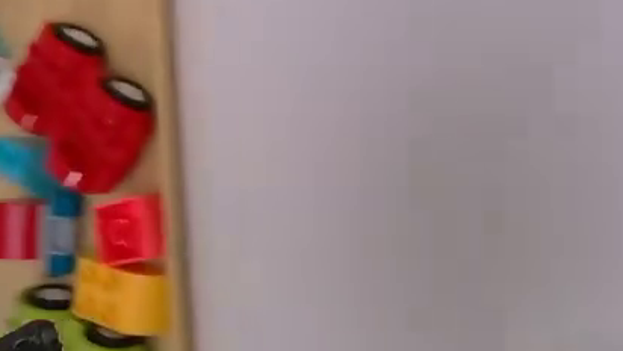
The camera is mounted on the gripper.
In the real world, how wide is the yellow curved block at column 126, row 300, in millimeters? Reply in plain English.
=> The yellow curved block at column 126, row 300 is approximately 33 millimeters in width.
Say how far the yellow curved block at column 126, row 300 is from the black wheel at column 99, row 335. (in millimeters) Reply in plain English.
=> Measured in 3D, the distance from the yellow curved block at column 126, row 300 to the black wheel at column 99, row 335 is 33 millimeters.
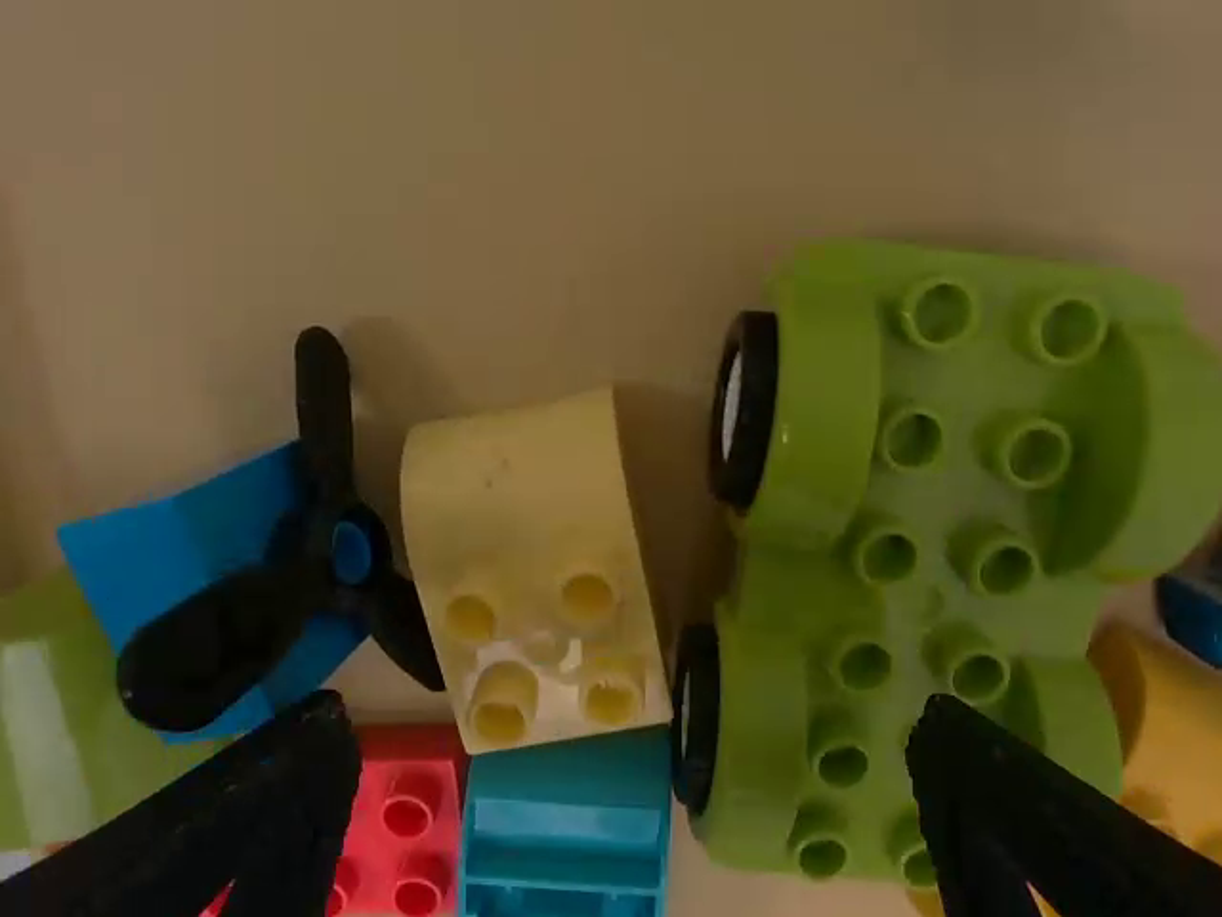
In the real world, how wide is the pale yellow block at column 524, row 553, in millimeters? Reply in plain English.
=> The pale yellow block at column 524, row 553 is approximately 32 millimeters in width.
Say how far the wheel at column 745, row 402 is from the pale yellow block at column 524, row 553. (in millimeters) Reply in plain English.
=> Measured in 3D, the distance from the wheel at column 745, row 402 to the pale yellow block at column 524, row 553 is 37 millimeters.
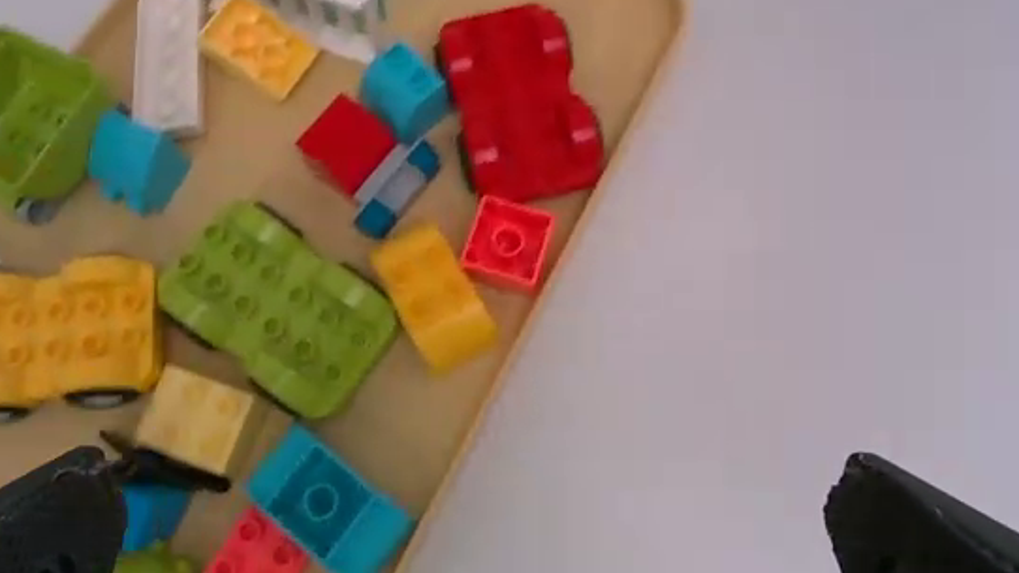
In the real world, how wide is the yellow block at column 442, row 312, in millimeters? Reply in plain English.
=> The yellow block at column 442, row 312 is approximately 32 millimeters in width.
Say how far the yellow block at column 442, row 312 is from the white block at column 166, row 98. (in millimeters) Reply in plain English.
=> Measured in 3D, the distance from the yellow block at column 442, row 312 to the white block at column 166, row 98 is 173 millimeters.
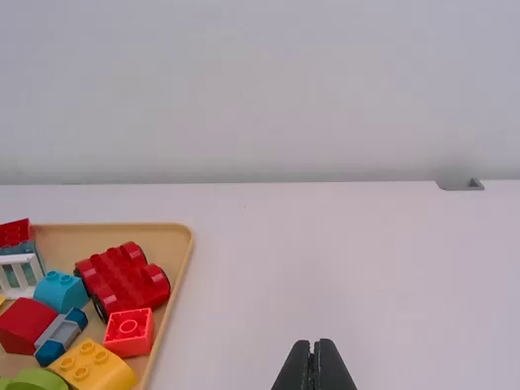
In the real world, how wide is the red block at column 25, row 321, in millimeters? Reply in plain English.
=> The red block at column 25, row 321 is approximately 34 millimeters in width.
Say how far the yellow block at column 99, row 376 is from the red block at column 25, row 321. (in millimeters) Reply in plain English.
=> Measured in 3D, the distance from the yellow block at column 99, row 376 to the red block at column 25, row 321 is 89 millimeters.
